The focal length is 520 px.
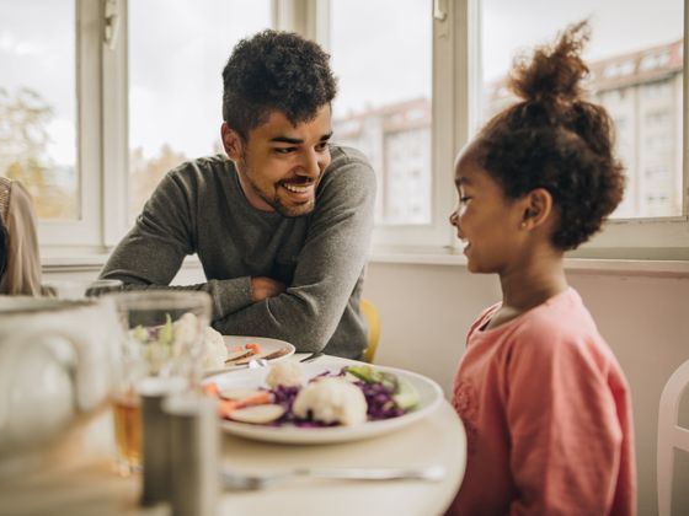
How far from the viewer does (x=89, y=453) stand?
0.58m

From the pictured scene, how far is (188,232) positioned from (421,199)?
1.10 meters

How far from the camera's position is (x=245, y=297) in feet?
4.89

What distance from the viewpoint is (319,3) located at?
292 centimetres

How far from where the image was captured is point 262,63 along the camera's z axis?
1596mm

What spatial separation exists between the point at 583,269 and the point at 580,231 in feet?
2.15

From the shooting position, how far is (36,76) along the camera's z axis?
2183 millimetres

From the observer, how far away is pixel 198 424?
39cm

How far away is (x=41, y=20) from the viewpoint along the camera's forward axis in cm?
219

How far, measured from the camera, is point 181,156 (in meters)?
2.61

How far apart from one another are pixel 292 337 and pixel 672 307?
1.03m

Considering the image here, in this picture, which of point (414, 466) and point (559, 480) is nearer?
point (414, 466)

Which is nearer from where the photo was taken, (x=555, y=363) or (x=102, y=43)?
(x=555, y=363)

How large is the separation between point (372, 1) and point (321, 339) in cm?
203

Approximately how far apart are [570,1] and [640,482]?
1598 mm

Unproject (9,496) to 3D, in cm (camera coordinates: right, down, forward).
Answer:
(-31, 22, 48)

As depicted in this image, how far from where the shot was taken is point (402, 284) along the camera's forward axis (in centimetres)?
226

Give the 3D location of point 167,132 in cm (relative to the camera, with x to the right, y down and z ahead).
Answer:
(-86, -62, 256)

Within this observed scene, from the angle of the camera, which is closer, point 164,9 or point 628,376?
point 628,376

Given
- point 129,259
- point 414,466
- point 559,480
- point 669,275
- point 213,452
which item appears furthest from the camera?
point 129,259

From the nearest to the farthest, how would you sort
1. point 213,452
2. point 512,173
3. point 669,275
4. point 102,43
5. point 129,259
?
point 213,452 → point 512,173 → point 669,275 → point 129,259 → point 102,43

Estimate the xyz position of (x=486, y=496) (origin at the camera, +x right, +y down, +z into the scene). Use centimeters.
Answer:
(24, 40, 86)

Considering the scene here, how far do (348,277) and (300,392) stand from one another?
0.83m
